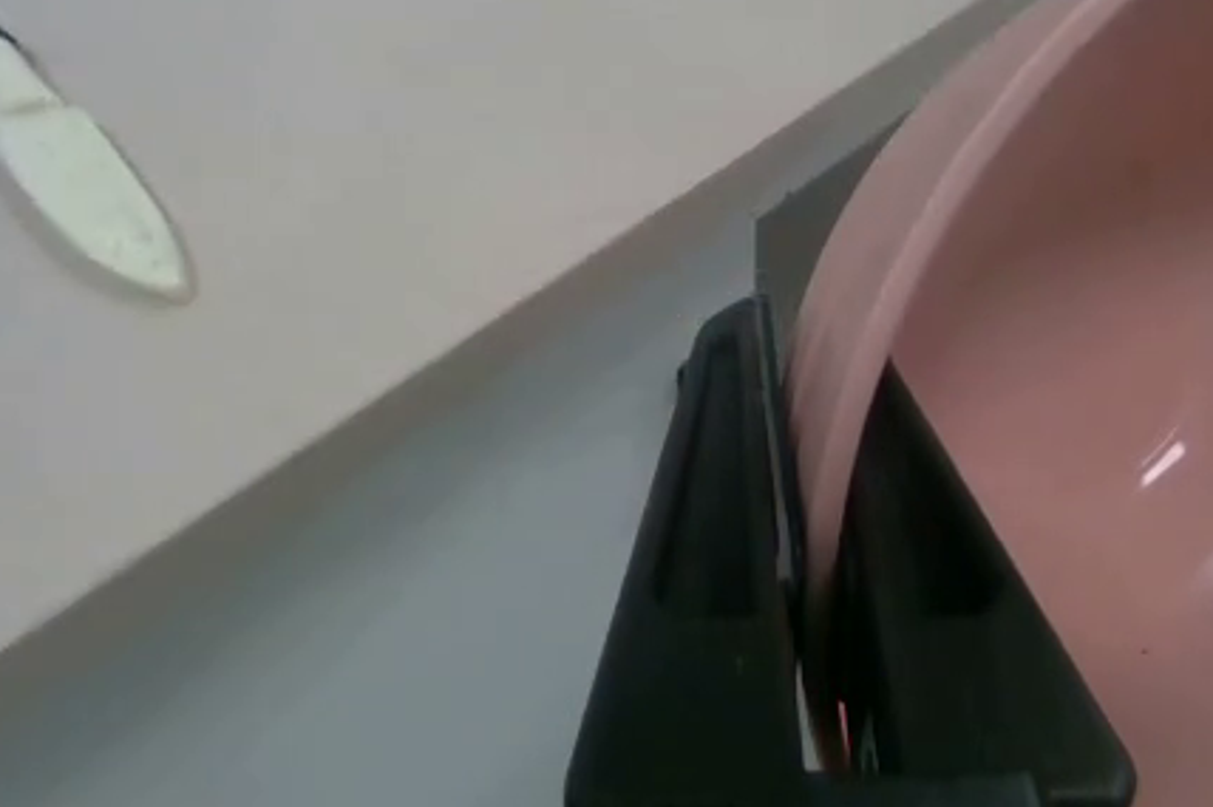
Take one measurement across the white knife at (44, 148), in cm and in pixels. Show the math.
True size ≈ 2.6 cm
Endpoints: (11, 176), (86, 115)
Apparent size = sqrt((86 - 11)^2 + (176 - 115)^2) = 97 px
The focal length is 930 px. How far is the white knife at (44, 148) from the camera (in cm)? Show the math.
Depth = focal length * true size / apparent size = 930 * 2.6 / 97 = 24.9 cm
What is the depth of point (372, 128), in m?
0.28
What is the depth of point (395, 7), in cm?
33.0
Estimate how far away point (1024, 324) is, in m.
0.14
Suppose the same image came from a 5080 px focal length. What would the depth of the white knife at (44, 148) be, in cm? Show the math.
Depth = focal length * true size / apparent size = 5080 * 2.6 / 97 = 136.2 cm
